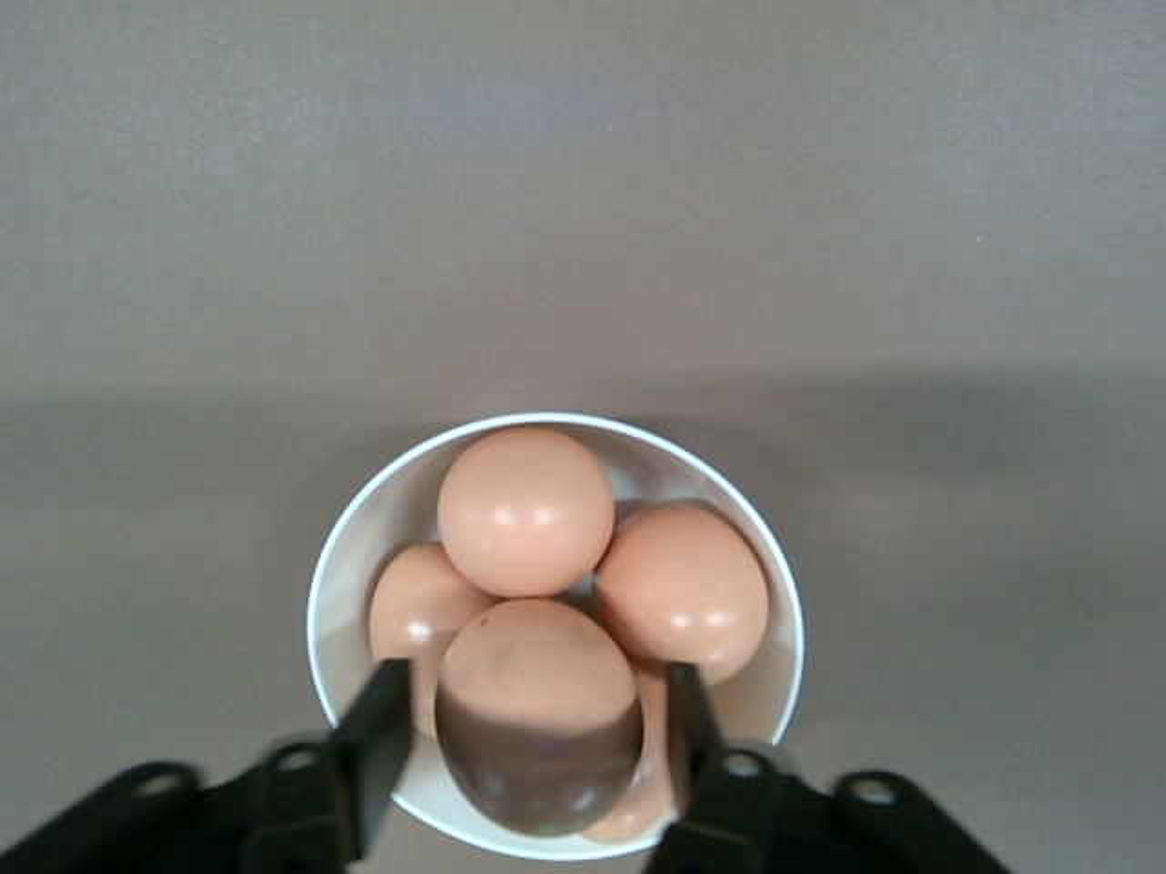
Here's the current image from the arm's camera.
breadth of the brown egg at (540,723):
4.3 centimetres
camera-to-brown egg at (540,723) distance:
13.6 centimetres
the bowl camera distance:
18.0 centimetres
